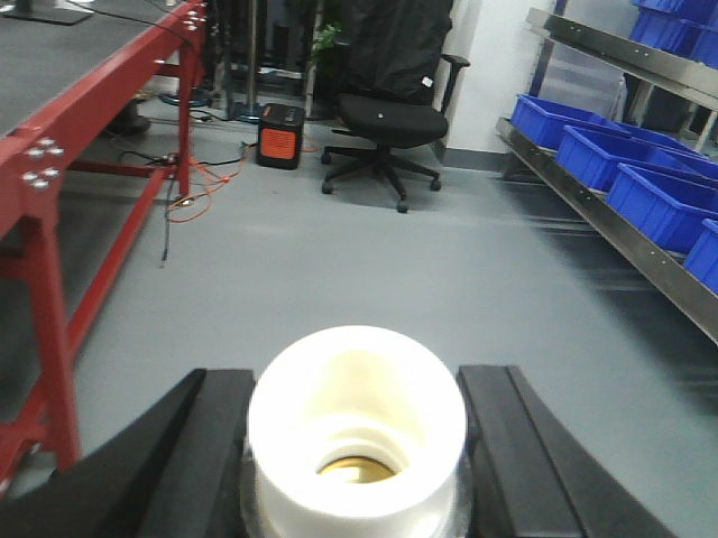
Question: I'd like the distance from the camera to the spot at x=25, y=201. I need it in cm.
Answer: ~77.0 cm.

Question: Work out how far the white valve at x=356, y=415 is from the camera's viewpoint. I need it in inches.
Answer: ~4.3 in.

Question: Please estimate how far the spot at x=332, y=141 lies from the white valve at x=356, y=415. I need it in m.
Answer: ~3.186 m.

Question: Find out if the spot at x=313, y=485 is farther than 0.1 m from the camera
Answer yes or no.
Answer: No.

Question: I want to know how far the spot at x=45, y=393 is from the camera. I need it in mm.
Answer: ~1096 mm.

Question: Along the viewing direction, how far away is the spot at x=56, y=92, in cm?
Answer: ~102.2 cm.

